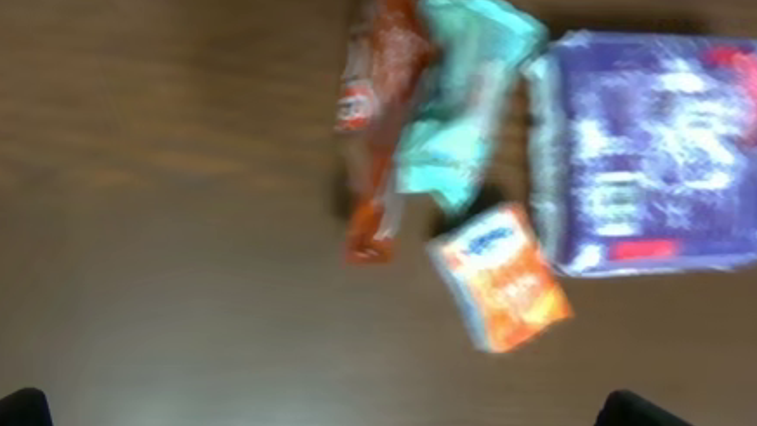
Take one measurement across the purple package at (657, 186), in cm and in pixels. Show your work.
Actual size ≈ 12.8 cm
Opposite edges: (657, 35), (657, 272)
Apparent size = 272 − 35 = 237 px
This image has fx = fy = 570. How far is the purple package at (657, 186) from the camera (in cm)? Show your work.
Depth = focal length × actual size / apparent size = 570 × 12.8 / 237 = 30.8 cm
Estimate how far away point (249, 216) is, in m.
0.325
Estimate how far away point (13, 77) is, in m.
0.307
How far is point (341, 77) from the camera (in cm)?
33.2
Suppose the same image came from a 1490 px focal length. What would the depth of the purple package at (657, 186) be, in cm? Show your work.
Depth = focal length × actual size / apparent size = 1490 × 12.8 / 237 = 80.5 cm
